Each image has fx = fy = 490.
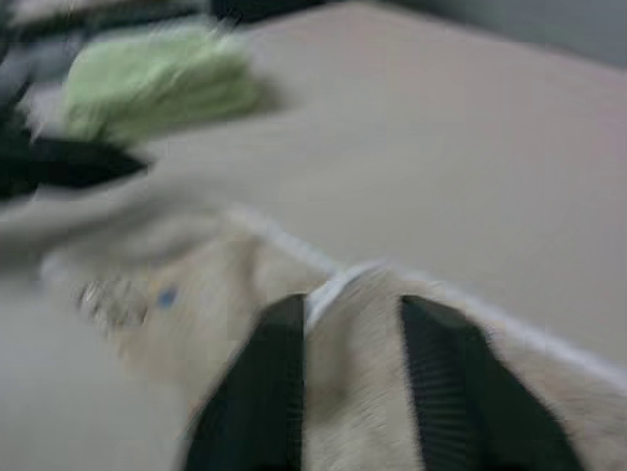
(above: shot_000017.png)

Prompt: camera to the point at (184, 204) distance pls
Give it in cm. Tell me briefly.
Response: It's roughly 33.3 centimetres from the lens.

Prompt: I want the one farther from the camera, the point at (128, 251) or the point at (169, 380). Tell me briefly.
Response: The point at (128, 251) is more distant.

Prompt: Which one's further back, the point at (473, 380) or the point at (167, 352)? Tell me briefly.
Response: It would be the point at (167, 352).

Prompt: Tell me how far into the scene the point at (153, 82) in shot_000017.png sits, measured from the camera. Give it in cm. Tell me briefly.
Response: I'd estimate 44.1 centimetres.

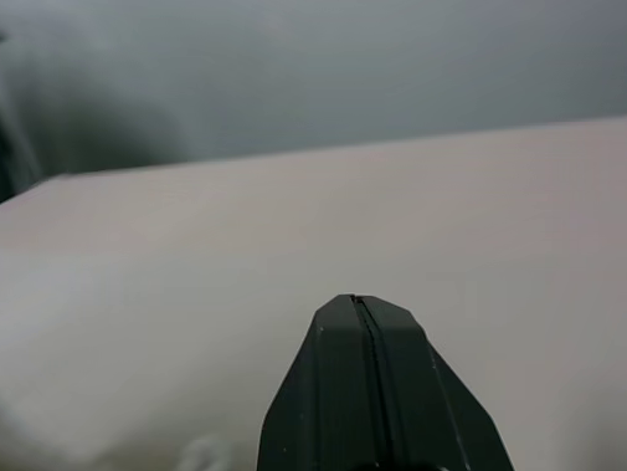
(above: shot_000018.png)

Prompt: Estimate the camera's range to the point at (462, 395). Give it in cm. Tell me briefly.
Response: It's about 6.6 centimetres away.

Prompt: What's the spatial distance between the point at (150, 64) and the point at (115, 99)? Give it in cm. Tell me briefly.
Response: My estimate is 10.2 centimetres.

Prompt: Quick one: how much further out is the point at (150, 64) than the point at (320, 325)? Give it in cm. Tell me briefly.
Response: Approximately 72.1 centimetres.

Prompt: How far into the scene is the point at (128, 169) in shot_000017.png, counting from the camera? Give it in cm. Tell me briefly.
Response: 28.6 centimetres, roughly.

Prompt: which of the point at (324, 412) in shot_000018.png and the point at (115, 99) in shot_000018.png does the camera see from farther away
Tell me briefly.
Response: The point at (115, 99) in shot_000018.png is the farther one.

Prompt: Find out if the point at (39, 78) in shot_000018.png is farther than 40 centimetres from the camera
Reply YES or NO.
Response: YES

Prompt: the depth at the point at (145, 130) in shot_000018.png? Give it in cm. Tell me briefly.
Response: 85.4 centimetres, roughly.

